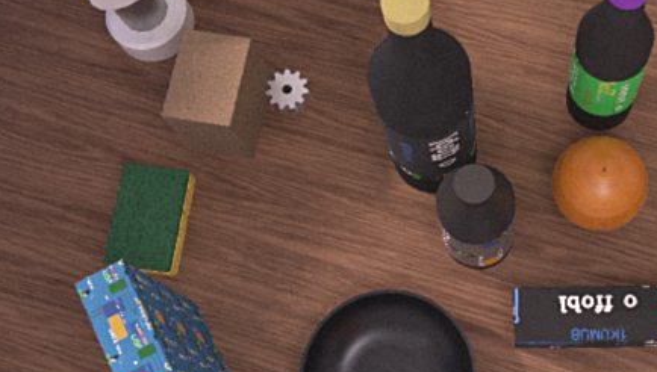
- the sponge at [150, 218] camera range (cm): 91
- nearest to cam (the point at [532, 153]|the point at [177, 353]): point at [177, 353]
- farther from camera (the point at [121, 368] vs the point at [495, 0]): point at [495, 0]
